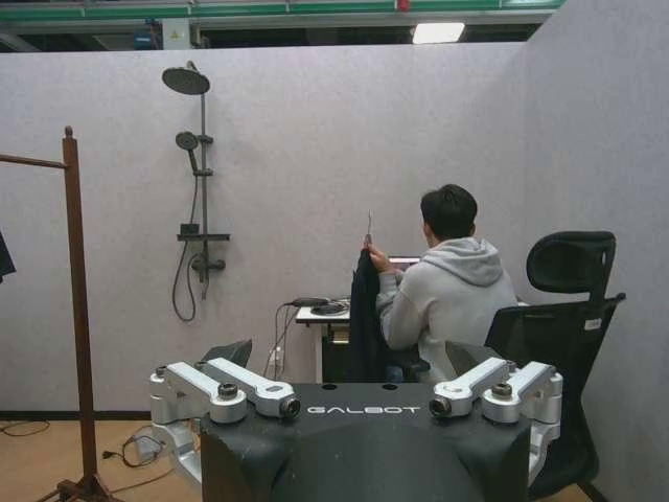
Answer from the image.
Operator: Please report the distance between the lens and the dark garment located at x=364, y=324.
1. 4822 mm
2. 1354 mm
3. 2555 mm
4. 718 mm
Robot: 2
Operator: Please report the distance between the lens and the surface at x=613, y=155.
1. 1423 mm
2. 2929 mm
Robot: 1
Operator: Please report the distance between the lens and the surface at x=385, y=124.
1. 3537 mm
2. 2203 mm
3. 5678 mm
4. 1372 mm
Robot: 2
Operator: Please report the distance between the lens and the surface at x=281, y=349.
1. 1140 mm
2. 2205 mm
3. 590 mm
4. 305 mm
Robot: 2
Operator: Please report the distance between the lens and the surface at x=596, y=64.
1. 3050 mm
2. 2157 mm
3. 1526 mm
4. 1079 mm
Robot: 3
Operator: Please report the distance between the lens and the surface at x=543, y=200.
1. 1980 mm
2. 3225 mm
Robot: 1
